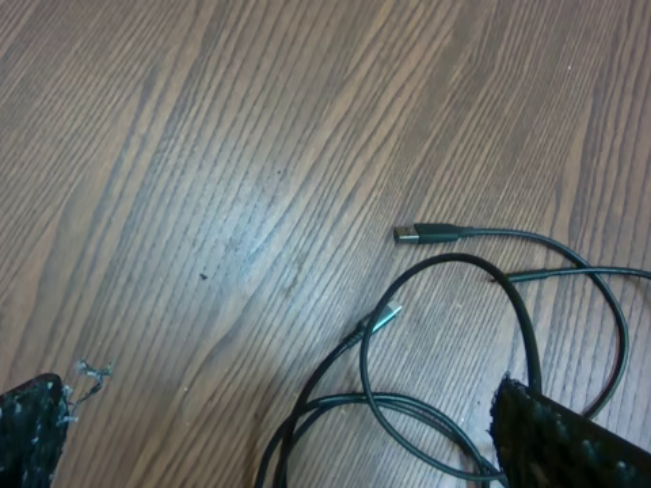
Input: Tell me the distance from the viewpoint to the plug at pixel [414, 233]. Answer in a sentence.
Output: The plug at pixel [414, 233] is at a depth of 290 millimeters.
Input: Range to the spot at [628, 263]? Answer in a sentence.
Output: The camera sees the spot at [628, 263] at a depth of 309 millimeters.
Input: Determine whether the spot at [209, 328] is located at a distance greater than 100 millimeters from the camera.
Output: yes
